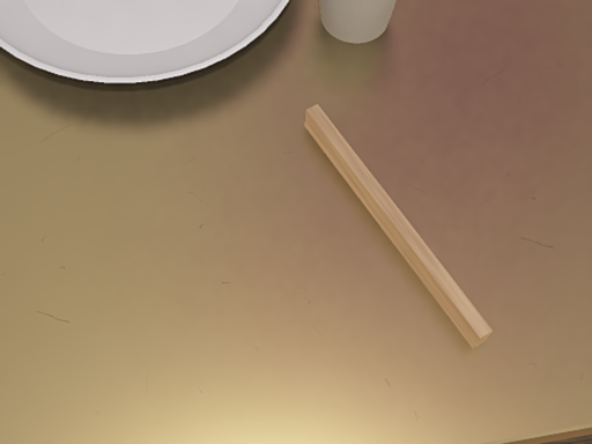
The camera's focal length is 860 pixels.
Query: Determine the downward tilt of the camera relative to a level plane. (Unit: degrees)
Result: ~63°
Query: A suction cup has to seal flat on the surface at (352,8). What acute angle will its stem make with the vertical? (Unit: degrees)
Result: ~88°
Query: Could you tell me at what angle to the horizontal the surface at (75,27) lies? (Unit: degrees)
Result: ~0°
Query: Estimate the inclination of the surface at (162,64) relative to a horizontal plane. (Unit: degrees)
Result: ~29°
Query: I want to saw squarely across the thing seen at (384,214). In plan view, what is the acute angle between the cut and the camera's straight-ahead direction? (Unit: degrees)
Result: ~57°
